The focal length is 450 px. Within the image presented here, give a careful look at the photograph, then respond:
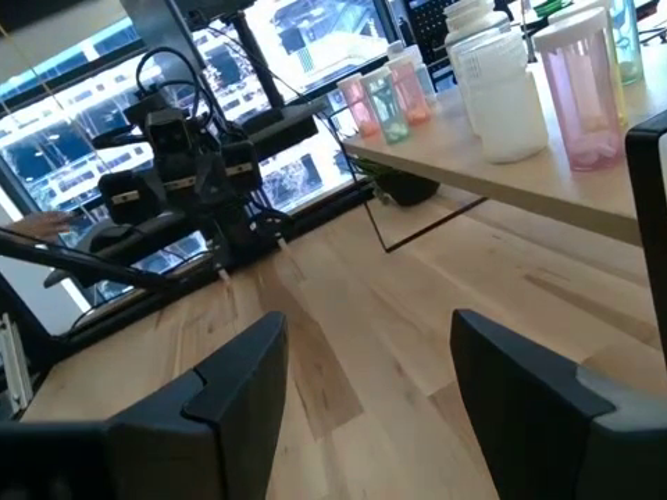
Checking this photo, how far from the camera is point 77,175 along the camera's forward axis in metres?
3.18

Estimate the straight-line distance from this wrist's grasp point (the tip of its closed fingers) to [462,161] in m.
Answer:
0.20

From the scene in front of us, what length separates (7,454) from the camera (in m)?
0.04

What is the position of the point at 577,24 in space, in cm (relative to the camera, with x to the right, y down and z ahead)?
(9.2, -8.6, 16.9)

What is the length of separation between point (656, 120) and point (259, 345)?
133 mm

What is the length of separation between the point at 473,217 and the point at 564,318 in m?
0.23

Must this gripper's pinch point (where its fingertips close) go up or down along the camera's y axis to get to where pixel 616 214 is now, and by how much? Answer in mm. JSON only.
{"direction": "up", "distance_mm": 32}

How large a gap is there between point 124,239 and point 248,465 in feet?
3.38

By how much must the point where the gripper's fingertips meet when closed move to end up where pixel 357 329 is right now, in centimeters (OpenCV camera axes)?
(1.3, 5.9, 33.2)

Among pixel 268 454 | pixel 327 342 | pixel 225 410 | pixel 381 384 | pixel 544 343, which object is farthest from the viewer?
pixel 327 342

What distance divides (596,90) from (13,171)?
3.71 m

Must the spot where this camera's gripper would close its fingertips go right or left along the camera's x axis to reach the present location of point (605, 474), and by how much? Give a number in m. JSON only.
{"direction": "right", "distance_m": 0.023}

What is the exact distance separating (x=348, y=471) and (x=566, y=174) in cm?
22.6

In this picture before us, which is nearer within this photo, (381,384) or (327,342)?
(381,384)

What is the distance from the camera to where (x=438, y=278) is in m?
0.46

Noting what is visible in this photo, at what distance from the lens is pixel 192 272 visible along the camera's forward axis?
749mm

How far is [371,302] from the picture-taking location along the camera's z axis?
0.47 metres

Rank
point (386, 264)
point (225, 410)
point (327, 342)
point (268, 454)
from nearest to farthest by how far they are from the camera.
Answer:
1. point (225, 410)
2. point (268, 454)
3. point (327, 342)
4. point (386, 264)

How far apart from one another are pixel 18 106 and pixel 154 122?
10.338ft

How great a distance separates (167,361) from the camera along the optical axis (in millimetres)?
549

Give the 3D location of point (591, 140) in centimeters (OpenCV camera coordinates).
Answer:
(11.1, -4.7, 19.3)

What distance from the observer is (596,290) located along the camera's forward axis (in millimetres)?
352

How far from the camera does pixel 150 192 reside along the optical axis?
0.55m

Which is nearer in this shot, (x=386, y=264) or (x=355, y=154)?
(x=355, y=154)

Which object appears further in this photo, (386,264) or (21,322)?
(21,322)

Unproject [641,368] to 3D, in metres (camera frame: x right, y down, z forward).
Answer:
(0.191, 0.074, 0.276)

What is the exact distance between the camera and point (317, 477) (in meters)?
0.30
